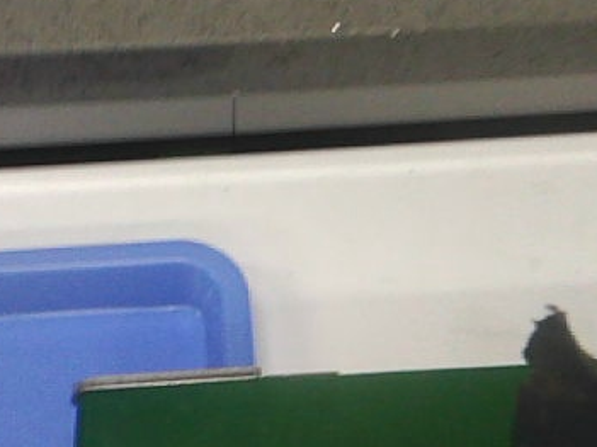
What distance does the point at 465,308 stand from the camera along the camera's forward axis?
1.495ft

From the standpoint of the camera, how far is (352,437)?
337 mm

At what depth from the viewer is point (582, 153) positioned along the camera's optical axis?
1.723 feet

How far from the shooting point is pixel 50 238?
18.22 inches

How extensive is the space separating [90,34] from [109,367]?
173mm

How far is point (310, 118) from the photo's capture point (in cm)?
49.0

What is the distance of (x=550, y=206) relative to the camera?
501 millimetres

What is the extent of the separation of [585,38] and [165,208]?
0.244m

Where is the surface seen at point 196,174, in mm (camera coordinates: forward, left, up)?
(500, 61, 30)

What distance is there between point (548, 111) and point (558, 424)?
42.6 centimetres

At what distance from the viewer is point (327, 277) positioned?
0.462 m

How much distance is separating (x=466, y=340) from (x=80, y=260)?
203mm

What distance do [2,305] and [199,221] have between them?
0.119 meters

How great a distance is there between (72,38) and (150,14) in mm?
44

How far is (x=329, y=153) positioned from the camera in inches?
20.28

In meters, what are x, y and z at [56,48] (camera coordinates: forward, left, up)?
(0.425, 0.125, 0.091)

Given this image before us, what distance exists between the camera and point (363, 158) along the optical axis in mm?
514

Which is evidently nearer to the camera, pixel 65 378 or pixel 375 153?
pixel 65 378

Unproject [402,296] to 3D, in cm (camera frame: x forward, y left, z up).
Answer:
(45.8, -5.5, -3.9)
